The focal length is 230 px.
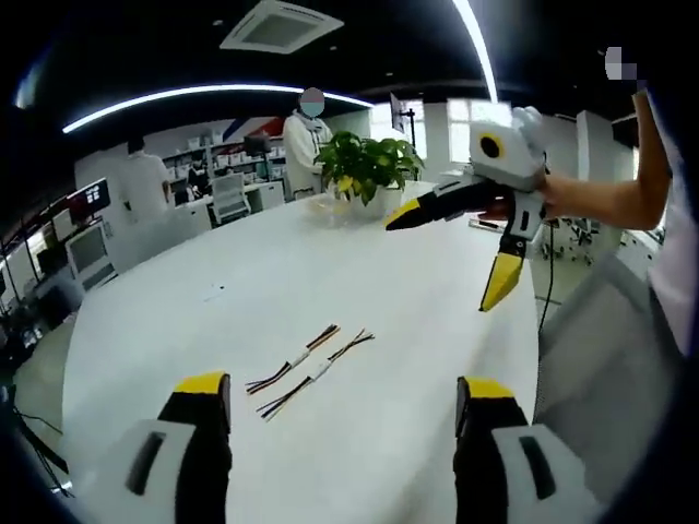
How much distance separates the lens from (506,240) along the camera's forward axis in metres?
0.18

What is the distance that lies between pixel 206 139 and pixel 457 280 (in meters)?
6.51

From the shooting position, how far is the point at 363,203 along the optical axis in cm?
76.3

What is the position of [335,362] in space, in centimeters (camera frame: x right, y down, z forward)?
(-1.7, 11.7, 27.4)

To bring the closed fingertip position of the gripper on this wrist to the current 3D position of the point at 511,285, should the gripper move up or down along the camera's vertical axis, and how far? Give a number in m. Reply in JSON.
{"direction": "up", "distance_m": 0.037}

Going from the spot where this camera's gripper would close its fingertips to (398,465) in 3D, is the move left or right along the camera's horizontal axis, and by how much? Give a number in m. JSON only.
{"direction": "right", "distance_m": 0.047}

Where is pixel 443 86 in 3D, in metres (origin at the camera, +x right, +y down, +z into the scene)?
(2.290, -4.417, 3.881)

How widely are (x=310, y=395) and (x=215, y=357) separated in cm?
16.1

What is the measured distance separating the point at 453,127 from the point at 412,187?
4.78 m

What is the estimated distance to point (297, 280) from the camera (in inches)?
18.48

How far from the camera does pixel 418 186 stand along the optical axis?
5.084ft

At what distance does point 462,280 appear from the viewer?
420 mm

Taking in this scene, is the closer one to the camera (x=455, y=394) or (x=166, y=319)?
(x=455, y=394)

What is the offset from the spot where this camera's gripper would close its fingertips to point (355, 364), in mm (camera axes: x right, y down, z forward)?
(11, 67, 147)

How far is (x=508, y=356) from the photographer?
0.24 meters

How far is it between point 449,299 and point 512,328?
0.12m

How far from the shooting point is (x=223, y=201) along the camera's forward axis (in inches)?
104.71

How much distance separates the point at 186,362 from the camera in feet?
0.87

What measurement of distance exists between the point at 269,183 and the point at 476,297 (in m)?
3.51

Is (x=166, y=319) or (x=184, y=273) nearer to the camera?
(x=166, y=319)

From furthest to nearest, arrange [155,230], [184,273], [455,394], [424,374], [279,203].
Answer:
[279,203] → [155,230] → [184,273] → [424,374] → [455,394]

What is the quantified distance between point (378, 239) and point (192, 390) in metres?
0.60

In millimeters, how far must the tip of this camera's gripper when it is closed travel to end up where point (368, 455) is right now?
131

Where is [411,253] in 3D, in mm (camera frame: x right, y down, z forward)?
(150, -39, 542)

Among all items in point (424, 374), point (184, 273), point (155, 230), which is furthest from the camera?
point (155, 230)

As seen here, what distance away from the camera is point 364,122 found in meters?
5.84

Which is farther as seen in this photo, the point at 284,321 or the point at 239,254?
the point at 239,254
